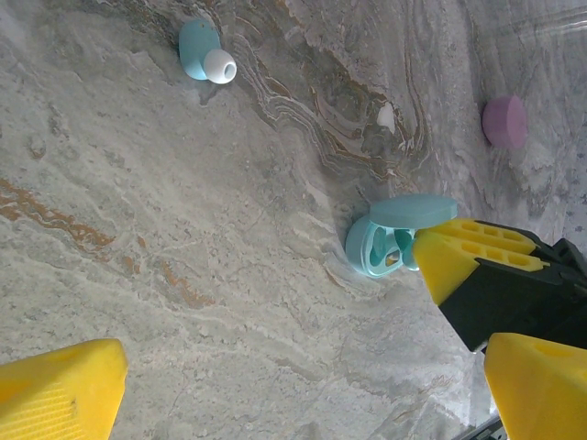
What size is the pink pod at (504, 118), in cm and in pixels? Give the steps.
Real size ≈ 5.0 cm
Endpoints: (504, 96), (504, 148)
Size in the image = 148 − 96 = 52 px
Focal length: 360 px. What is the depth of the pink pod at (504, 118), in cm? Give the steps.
Distance from the camera = focal length × real size / size in the image = 360 × 5.0 / 52 = 34.6 cm
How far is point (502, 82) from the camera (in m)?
0.37
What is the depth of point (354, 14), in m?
0.21
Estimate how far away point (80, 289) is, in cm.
12.9
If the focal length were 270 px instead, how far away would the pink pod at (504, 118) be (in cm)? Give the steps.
Distance from the camera = focal length × real size / size in the image = 270 × 5.0 / 52 = 26.0 cm
